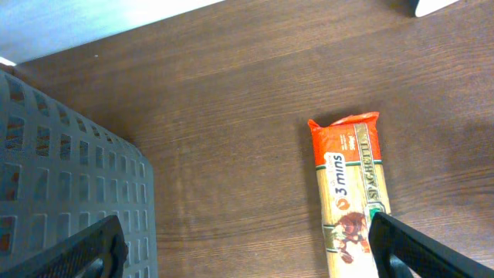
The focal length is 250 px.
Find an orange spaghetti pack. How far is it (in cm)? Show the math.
Pixel: (347, 153)
Edge pixels: (321, 201), (387, 193)
Apparent size = sqrt((387 - 321)^2 + (201 - 193)^2) = 66 px
Physical size: about 8.1 cm
Depth = focal length * physical size / apparent size = 250 * 8.1 / 66 = 30.7 cm
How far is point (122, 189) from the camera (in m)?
0.30
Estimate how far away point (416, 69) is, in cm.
36.9
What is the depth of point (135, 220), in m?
0.32
